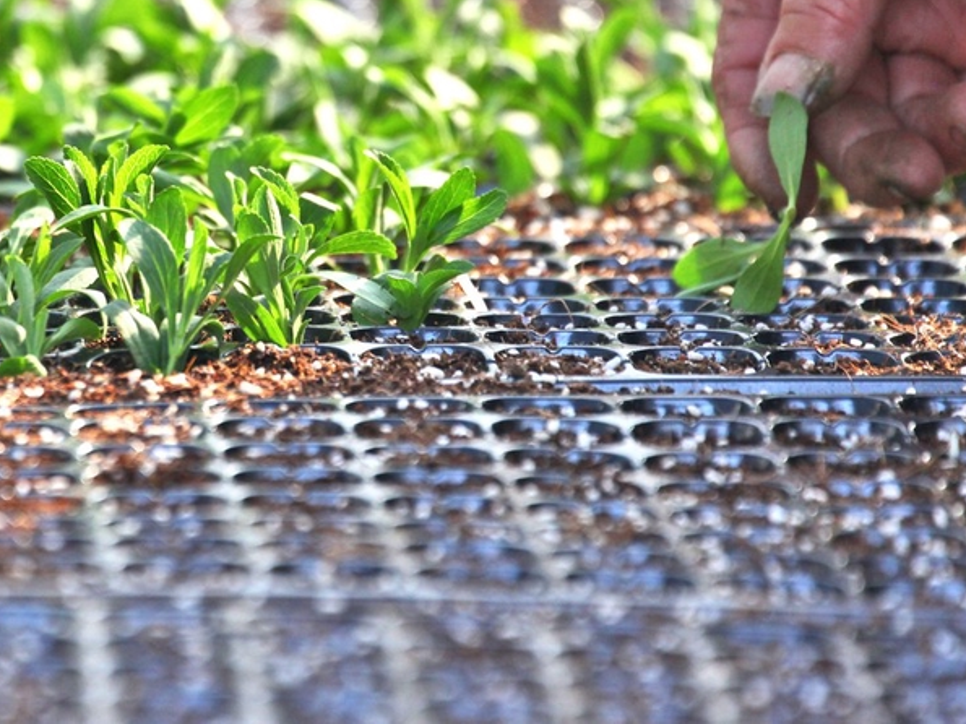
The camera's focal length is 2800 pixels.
Depth-wise, of the spot at pixel (x=17, y=21) and the green leaf seen at (x=788, y=142), the nearer is the green leaf seen at (x=788, y=142).
The distance from the camera to the rosette of leaves seen at (x=763, y=252) is 0.719 m.
The camera is separated from the spot at pixel (x=585, y=317) by 0.722 m.
The distance from the green leaf seen at (x=788, y=142) to the rosette of leaves seen at (x=763, y=252) is 0.029 m.
In terms of distance to the camera, between the spot at pixel (x=614, y=202) and the spot at pixel (x=421, y=310) the larger belongs to the spot at pixel (x=614, y=202).
The distance of the spot at pixel (x=17, y=21) from the spot at pixel (x=421, y=310) is about 0.240 m.
